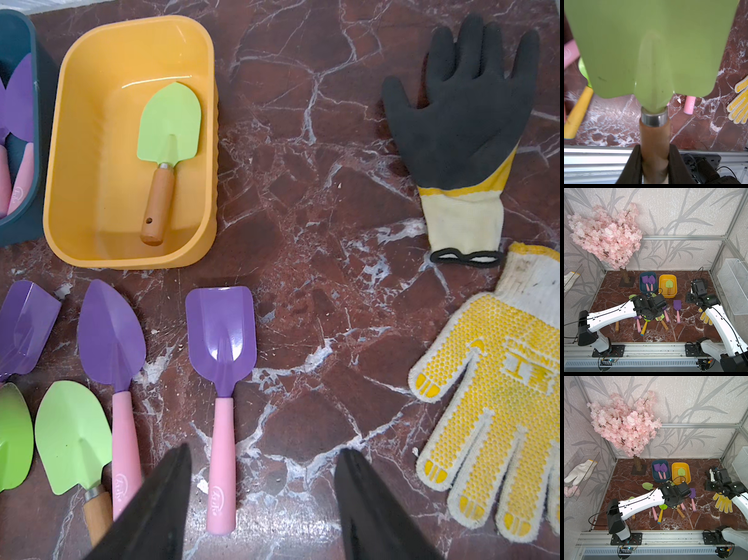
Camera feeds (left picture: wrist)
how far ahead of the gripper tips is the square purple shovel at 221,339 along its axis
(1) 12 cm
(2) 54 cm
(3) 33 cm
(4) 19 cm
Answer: 4
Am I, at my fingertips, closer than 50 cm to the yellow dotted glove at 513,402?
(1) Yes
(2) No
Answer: 1
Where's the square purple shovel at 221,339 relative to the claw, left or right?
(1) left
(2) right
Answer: 1
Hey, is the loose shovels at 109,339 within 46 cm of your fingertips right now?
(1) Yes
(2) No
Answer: 1
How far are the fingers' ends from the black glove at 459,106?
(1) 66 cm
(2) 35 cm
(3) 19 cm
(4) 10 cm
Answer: 2
